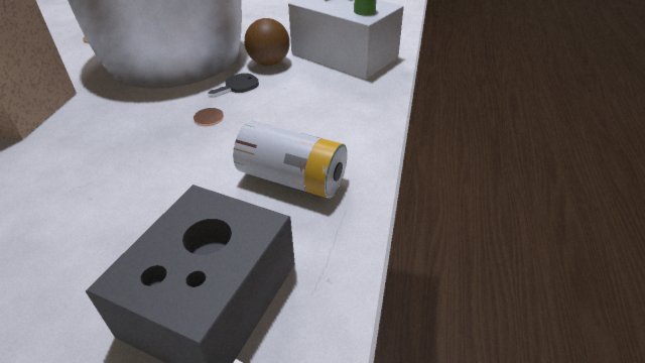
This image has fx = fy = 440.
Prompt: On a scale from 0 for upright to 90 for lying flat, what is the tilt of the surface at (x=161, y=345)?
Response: 0 deg.

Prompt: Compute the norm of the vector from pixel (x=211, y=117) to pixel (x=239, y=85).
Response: 48 millimetres.

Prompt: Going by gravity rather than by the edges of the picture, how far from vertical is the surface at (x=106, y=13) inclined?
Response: 2 deg.

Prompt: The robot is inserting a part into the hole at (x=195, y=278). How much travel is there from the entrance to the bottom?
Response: 8 millimetres.

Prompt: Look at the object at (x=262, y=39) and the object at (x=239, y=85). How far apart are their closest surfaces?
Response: 13 millimetres.

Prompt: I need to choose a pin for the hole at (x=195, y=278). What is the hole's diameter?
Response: 8 millimetres.

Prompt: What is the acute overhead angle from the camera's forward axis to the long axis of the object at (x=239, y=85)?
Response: 54 deg.

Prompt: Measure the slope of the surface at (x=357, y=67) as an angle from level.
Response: 90 deg.

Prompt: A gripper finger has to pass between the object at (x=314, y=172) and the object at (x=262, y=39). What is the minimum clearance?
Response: 113 millimetres.

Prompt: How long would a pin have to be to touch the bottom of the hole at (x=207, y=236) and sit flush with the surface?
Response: 13 millimetres.

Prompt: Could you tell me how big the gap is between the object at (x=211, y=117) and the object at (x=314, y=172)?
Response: 54 millimetres.

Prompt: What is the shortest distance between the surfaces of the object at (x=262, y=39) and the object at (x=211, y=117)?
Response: 67 millimetres.

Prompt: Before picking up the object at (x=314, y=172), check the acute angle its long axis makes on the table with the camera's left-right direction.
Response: 25 deg.

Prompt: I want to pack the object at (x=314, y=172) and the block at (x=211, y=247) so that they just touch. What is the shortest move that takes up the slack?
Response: 42 millimetres.

